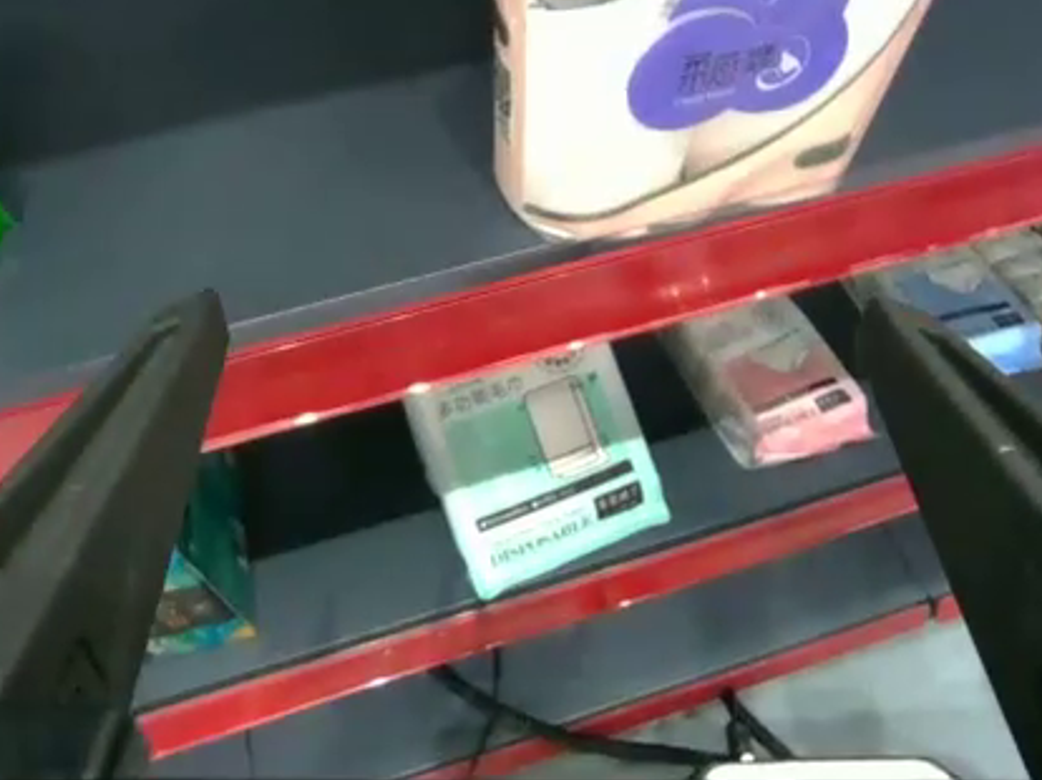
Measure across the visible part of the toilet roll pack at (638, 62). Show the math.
Real span ≈ 15.0 cm
Endpoints: (497, 62), (899, 62)
Span in pixels = 899 − 497 = 402 px
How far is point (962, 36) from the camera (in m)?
0.41
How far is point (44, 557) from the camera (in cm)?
8.1
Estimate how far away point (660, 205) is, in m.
0.33
